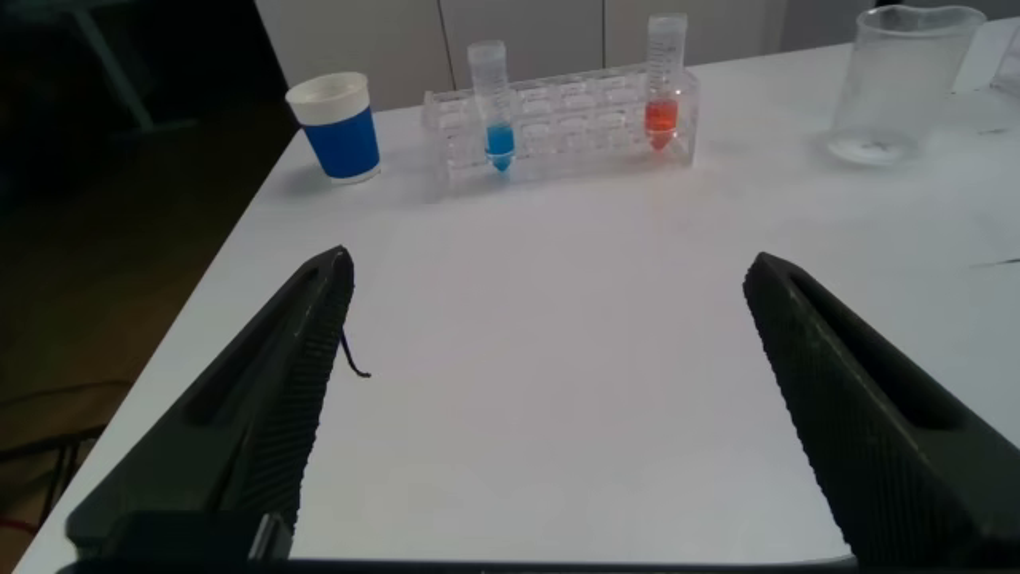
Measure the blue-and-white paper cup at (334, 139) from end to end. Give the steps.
Actual size ≈ 10.6 cm
Opposite edges: (324, 75), (341, 182)
Size in the image = √((341 − 324)² + (182 − 75)²) = 108 px
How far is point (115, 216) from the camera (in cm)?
227.8
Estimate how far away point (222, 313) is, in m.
0.397
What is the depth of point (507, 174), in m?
0.491
